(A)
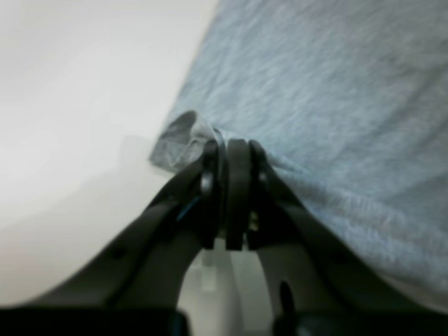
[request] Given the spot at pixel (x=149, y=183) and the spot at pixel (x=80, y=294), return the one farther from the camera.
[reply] The spot at pixel (x=149, y=183).
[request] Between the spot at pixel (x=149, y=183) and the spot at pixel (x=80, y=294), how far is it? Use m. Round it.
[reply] 0.14 m.
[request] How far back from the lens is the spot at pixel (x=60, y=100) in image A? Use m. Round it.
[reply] 0.18 m.
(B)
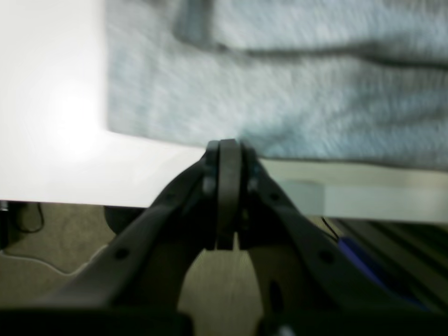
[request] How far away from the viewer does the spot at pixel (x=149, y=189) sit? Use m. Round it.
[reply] 0.18 m.
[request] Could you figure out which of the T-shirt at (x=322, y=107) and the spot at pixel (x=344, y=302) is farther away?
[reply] The T-shirt at (x=322, y=107).
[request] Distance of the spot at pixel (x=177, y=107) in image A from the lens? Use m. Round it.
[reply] 0.19 m.
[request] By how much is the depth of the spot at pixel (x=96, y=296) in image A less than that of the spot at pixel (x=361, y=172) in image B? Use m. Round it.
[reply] 0.12 m.
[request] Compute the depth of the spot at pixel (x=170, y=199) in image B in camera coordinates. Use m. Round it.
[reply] 0.08 m.
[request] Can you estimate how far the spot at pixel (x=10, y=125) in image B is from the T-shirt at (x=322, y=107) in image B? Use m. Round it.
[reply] 0.20 m.
